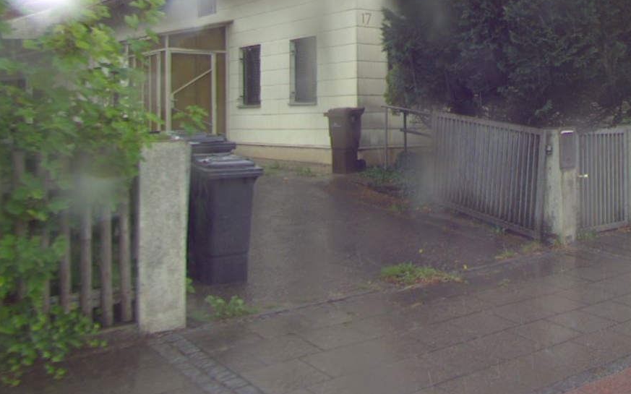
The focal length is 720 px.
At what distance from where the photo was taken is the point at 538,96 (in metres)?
8.25

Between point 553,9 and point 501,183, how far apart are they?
1821 mm

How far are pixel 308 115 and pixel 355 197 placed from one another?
401 centimetres

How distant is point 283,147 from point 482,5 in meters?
6.32

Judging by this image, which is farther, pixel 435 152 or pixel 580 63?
pixel 435 152

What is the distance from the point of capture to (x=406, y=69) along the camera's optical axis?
918 cm

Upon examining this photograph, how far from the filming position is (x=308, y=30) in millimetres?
12311

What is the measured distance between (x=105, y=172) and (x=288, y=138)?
29.5ft

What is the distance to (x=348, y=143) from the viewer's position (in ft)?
34.4

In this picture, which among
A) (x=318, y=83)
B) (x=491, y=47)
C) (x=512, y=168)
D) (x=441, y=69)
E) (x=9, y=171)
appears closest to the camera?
(x=9, y=171)

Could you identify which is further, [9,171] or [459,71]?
[459,71]

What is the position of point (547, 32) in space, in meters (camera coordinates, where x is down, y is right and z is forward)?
(-1.63, 2.41, 7.13)

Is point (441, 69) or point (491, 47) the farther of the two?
point (441, 69)

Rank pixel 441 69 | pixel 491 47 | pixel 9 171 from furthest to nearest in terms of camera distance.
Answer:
pixel 441 69 > pixel 491 47 > pixel 9 171

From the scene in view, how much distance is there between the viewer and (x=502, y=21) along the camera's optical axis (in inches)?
298

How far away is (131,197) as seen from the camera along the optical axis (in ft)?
14.4

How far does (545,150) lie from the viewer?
663 centimetres

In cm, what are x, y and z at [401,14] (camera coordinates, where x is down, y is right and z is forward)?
(-217, 106, 873)

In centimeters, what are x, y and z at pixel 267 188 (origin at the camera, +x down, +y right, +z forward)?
(-12, -58, 932)

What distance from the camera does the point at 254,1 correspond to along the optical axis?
45.4 feet

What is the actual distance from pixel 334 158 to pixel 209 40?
17.0 ft

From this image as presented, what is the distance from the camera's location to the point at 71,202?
418 cm

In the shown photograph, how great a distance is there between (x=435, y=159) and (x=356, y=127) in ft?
8.20
